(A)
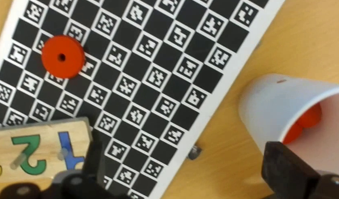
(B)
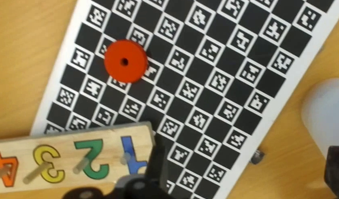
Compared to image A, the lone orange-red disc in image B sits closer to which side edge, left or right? right
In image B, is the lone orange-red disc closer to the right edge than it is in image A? yes
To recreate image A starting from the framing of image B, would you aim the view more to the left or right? right
